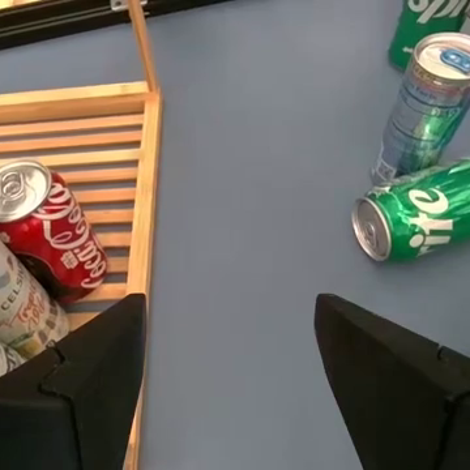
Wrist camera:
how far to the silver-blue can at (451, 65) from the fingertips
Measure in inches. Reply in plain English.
The silver-blue can at (451, 65) sits 11.5 in from the gripper's fingertips.

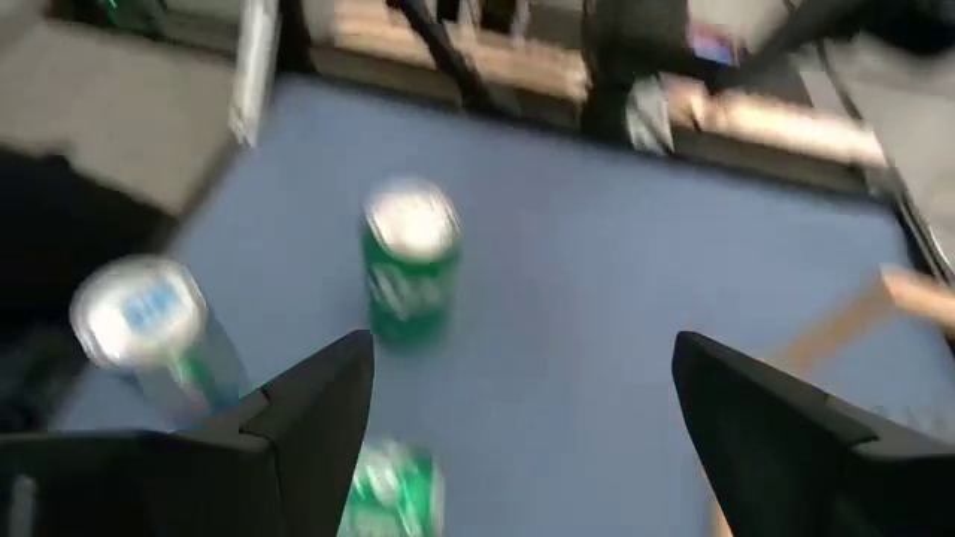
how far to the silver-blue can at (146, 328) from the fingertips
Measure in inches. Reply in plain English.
The silver-blue can at (146, 328) sits 7.6 in from the gripper's fingertips.

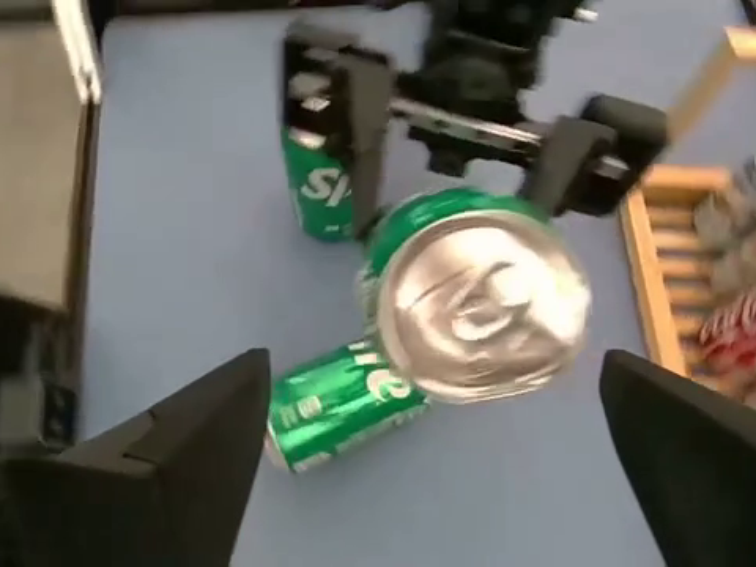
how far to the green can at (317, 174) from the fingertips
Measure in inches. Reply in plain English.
The green can at (317, 174) sits 10.2 in from the gripper's fingertips.

